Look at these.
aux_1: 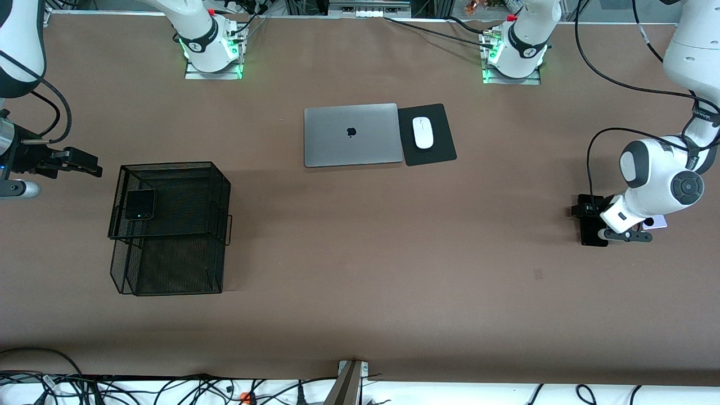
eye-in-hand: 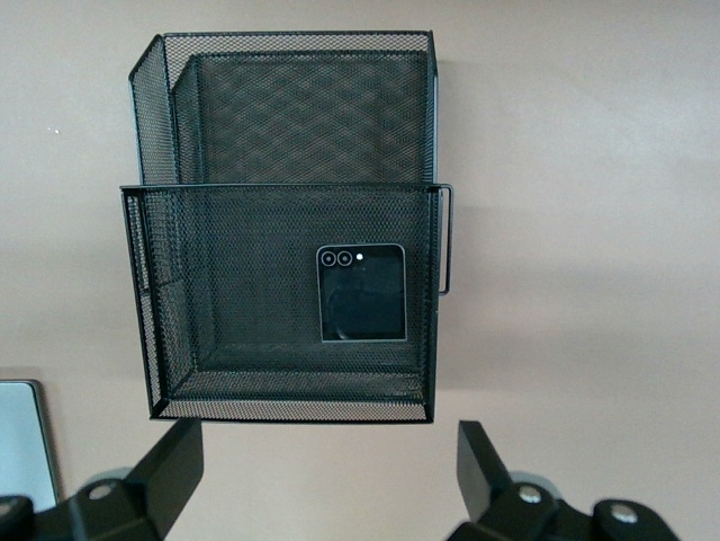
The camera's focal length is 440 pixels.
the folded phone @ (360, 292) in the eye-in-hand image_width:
7.1 cm.
